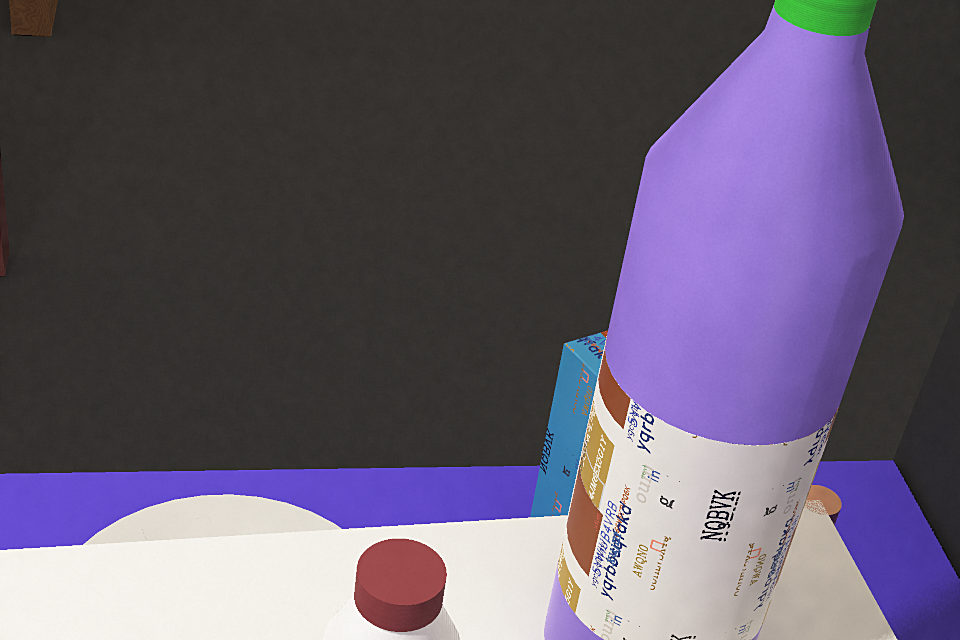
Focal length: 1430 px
(1) the depth at the spot at (x=268, y=464) (inches)? Roughly is fine. Don't use digits.
Solution: Seventy-four inches
(2) Depth reading at the spot at (x=930, y=339) (inches)? Roughly is fine. Don't use digits.
Solution: Ninety-one inches
(3) Is the spot at (x=607, y=602) located more distant from the camera compared to the spot at (x=224, y=514)? Reply YES or NO.
Solution: NO
(4) Which has the larger depth value, the spot at (x=286, y=550) or the spot at (x=563, y=449)?
Solution: The spot at (x=563, y=449)
(5) If I'm looking through this camera, how far away is the spot at (x=459, y=227) (inches)? Roughly is fine. Don't use digits.
Solution: Ninety-four inches
(6) Please determine how far apart the spot at (x=930, y=339) and the spot at (x=563, y=449) are. Use inches. Roughly is fine. Don't use digits.
Solution: Sixty-three inches
(7) Please determine how far apart the spot at (x=268, y=464) and the spot at (x=224, y=514) are. Use inches. Roughly is fine. Don't use digits.
Solution: Thirty-eight inches
(8) What's the length of the vector from the spot at (x=459, y=227) to the spot at (x=607, y=602) (inches)? Roughly is fine. Don't use digits.
Solution: Seventy-three inches
